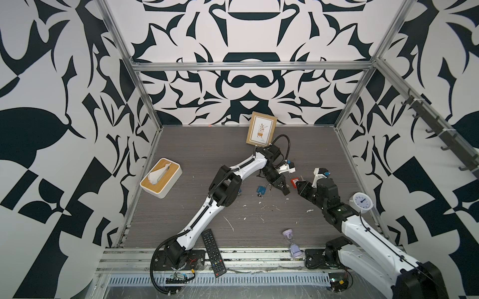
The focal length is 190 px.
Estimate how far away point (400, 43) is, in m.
0.81
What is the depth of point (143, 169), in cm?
109.3
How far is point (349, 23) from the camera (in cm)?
82.2
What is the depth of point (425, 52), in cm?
70.3
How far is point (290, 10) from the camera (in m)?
0.78
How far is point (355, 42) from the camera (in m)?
0.88
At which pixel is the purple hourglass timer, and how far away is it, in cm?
(296, 253), 74.7 cm
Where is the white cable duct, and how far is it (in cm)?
(134, 280), 71.4 cm
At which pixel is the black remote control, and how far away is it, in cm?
(218, 266), 73.0 cm
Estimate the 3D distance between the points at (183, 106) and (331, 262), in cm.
107.3
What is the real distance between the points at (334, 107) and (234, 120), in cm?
63.5
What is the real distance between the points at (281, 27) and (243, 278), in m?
1.05
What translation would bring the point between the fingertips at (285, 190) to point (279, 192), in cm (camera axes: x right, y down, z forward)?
-3.0, 1.0, 0.0
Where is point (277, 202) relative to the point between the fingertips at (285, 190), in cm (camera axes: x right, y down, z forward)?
-4.5, 5.4, -2.2
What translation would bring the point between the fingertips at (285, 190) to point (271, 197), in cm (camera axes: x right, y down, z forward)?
-6.6, 3.5, 0.1
